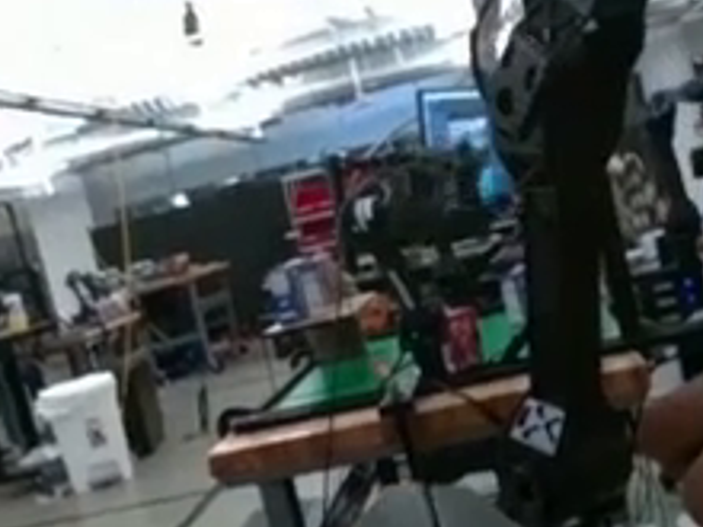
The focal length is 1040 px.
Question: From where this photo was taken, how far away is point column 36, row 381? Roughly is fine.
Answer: 5.8 m

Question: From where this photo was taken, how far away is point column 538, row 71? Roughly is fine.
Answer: 0.6 m

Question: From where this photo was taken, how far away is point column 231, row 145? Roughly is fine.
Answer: 5.7 m

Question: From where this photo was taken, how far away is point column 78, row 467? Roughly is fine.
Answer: 5.3 m

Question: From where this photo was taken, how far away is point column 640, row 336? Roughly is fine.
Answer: 1.9 m

